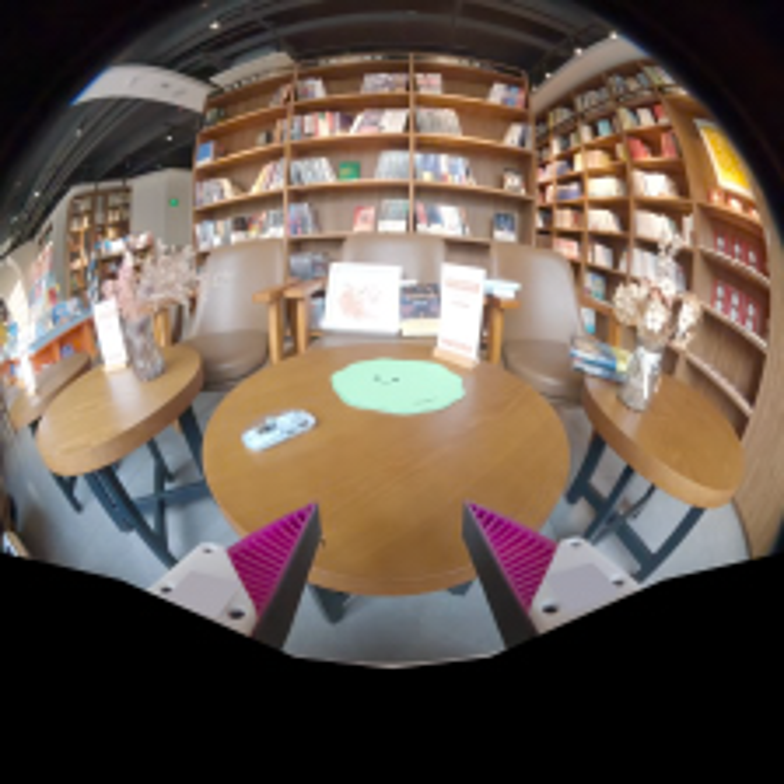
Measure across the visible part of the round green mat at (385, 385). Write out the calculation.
True size ≈ 25.5 cm
Opposite edges: (330, 381), (463, 392)
Size in pixels = sqrt((463 - 330)^2 + (392 - 381)^2) = 133 px
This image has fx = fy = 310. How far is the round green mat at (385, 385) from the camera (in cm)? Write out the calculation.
Distance = focal length * true size / size in pixels = 310 * 25.5 / 133 = 59.4 cm
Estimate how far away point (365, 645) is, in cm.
53.7
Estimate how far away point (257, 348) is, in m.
1.034
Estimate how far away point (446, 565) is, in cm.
26.0
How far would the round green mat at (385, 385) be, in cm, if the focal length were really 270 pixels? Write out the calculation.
Distance = focal length * true size / size in pixels = 270 * 25.5 / 133 = 51.8 cm
